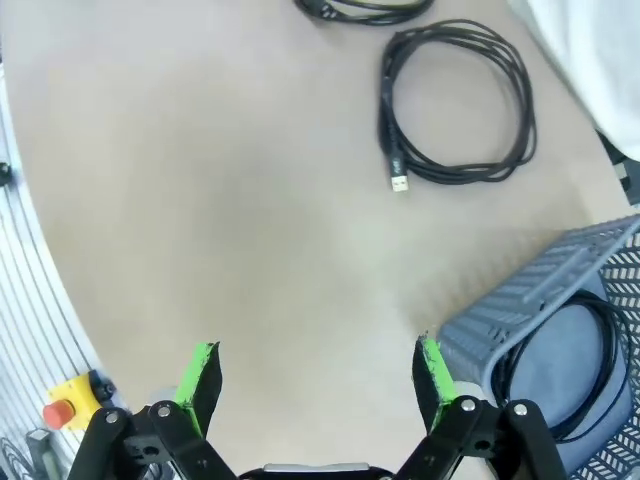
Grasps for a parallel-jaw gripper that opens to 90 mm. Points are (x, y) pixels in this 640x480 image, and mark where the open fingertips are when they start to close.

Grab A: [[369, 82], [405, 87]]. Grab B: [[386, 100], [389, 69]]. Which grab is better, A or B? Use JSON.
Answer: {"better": "A", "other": "too_narrow"}

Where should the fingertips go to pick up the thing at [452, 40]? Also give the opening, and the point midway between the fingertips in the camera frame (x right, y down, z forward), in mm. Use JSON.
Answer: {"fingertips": [[366, 105], [403, 103]], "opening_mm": 35, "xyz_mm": [60, -133, 313]}

